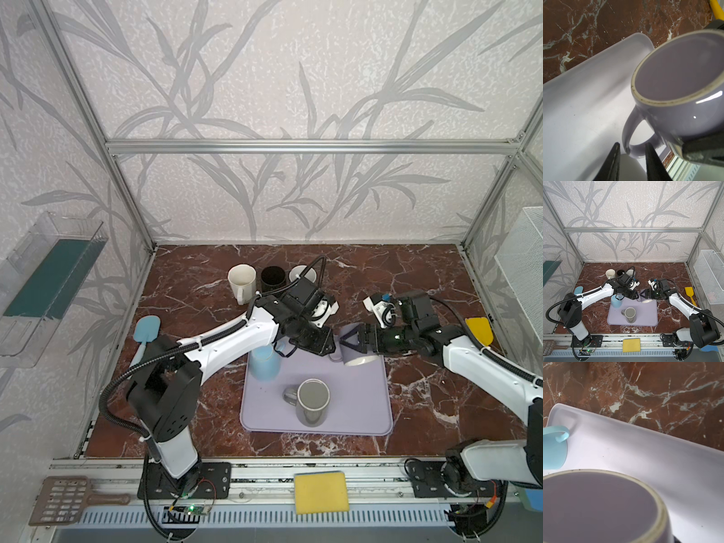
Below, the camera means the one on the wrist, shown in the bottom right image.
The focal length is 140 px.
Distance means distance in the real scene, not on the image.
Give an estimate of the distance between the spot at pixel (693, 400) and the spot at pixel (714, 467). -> Approximately 0.071 meters.
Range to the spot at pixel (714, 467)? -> Close to 0.174 meters.
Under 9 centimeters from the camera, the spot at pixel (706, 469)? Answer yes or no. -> no
